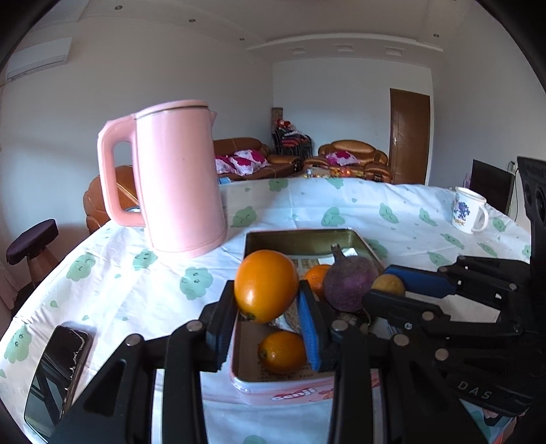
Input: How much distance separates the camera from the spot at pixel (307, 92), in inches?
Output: roughly 145.7 in
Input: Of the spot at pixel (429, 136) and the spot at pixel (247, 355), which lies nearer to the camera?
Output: the spot at pixel (247, 355)
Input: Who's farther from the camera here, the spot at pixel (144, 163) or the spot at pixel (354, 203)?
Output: the spot at pixel (354, 203)
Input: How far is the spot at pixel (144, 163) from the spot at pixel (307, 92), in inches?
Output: roughly 184.0 in
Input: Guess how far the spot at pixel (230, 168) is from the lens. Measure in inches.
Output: roughly 95.7 in
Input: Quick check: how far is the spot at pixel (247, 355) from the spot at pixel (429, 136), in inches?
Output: roughly 185.8 in
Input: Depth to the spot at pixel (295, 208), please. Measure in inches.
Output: roughly 16.5 in
